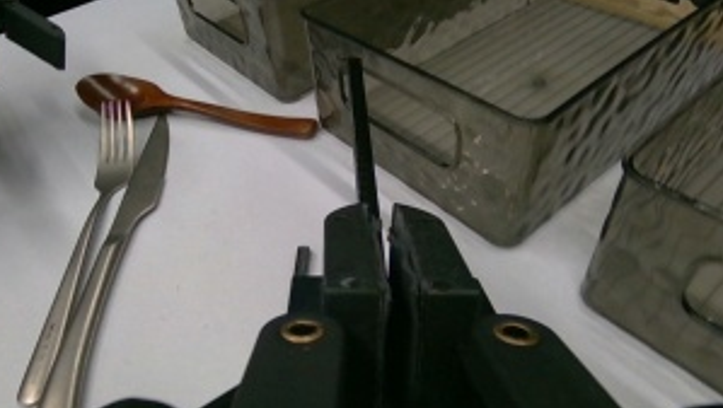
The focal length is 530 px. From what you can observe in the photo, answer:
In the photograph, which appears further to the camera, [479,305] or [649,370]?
[649,370]

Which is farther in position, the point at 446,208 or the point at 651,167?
the point at 446,208

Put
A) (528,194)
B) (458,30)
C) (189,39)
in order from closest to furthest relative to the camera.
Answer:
1. (528,194)
2. (458,30)
3. (189,39)

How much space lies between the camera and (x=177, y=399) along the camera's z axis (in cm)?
21.2

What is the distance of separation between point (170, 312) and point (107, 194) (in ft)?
0.336

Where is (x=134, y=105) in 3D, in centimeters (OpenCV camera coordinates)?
(-15.6, -6.8, 34.9)

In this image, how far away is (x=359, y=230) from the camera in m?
0.092

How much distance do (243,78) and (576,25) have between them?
250mm

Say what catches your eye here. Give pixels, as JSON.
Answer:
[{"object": "chopstick", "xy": [359, 136]}]

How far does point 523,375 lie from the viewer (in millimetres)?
62

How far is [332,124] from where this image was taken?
320mm

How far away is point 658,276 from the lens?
195 mm

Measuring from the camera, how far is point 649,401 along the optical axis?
202mm

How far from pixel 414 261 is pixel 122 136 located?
30.9cm

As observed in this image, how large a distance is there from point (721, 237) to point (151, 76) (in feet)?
1.226

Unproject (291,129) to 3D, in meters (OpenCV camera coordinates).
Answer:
(-0.044, -0.047, 0.326)

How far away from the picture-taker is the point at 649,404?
0.201 metres

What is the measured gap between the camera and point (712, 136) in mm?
259
